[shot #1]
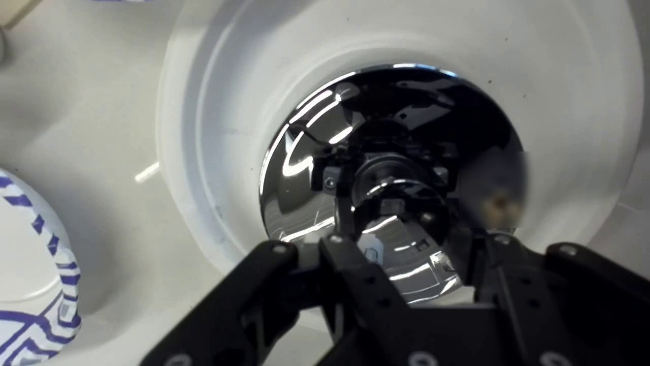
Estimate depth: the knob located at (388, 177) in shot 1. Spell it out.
One hundred sixty-seven millimetres

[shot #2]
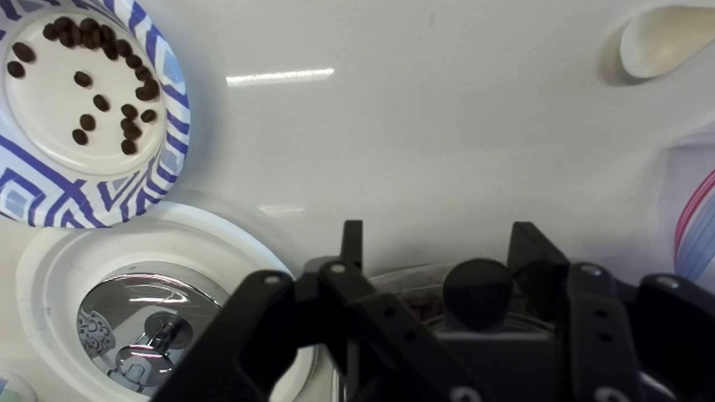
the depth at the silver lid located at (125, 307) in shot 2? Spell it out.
Three hundred eight millimetres

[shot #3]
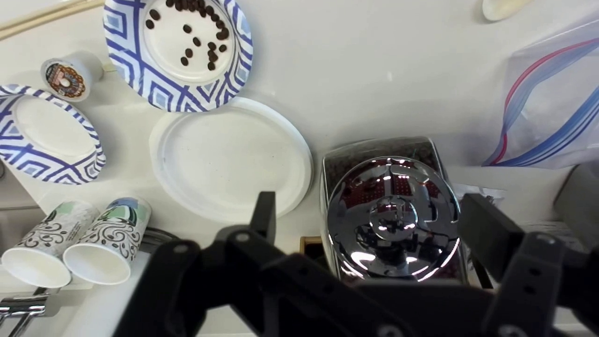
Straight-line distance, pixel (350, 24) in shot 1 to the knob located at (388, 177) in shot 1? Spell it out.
Seventy-two millimetres

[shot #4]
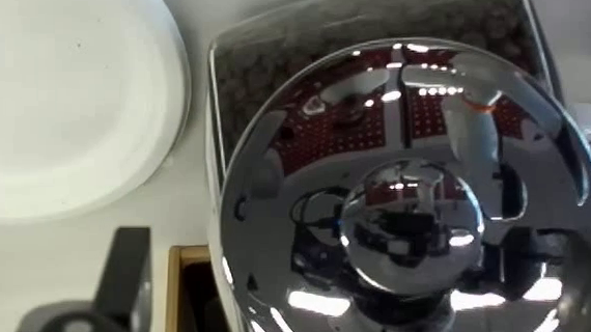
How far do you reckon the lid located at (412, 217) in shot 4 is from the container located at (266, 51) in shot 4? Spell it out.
Eighty-five millimetres

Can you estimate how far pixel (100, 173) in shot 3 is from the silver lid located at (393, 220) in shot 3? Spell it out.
Four hundred thirty-three millimetres

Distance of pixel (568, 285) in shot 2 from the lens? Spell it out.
One hundred thirteen millimetres

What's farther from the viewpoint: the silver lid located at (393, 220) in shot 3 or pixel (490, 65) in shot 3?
Pixel (490, 65) in shot 3

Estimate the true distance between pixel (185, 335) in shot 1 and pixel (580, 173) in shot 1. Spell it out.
One hundred ninety-one millimetres

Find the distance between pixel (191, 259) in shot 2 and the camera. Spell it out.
Three hundred four millimetres

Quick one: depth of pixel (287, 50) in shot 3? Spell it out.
Three hundred ninety-five millimetres

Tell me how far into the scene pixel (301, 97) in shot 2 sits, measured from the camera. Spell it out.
Two hundred fifty-four millimetres

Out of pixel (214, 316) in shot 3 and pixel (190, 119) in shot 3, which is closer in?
Pixel (190, 119) in shot 3

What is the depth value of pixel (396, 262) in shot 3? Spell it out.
Three hundred thirty-three millimetres

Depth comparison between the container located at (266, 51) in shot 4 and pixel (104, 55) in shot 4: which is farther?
Pixel (104, 55) in shot 4

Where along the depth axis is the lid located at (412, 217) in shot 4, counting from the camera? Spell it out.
Two hundred sixty-three millimetres

